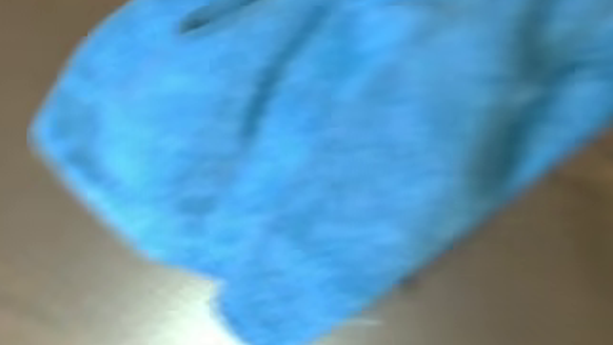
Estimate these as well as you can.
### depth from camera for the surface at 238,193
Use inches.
About 11.3 inches.

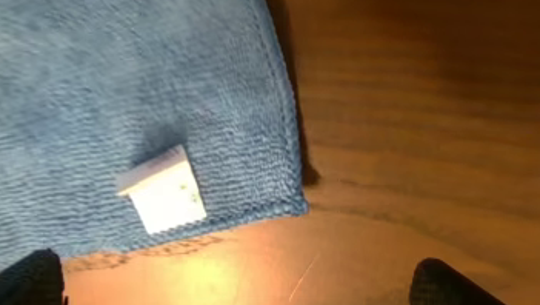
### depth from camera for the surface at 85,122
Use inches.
About 6.0 inches.

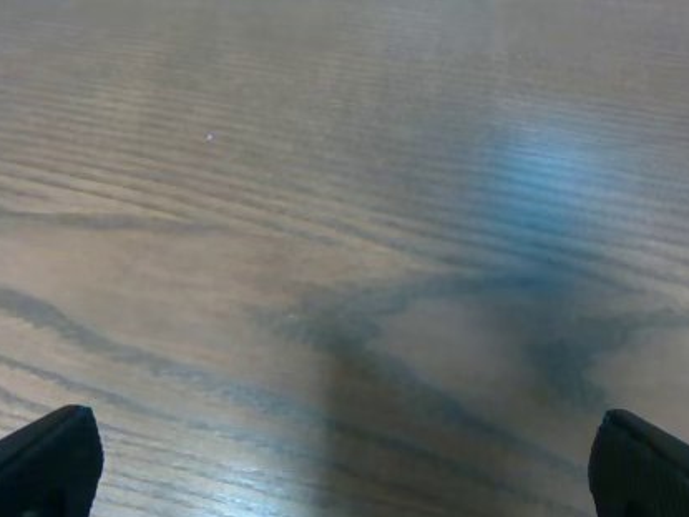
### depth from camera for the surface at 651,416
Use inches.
About 8.1 inches.

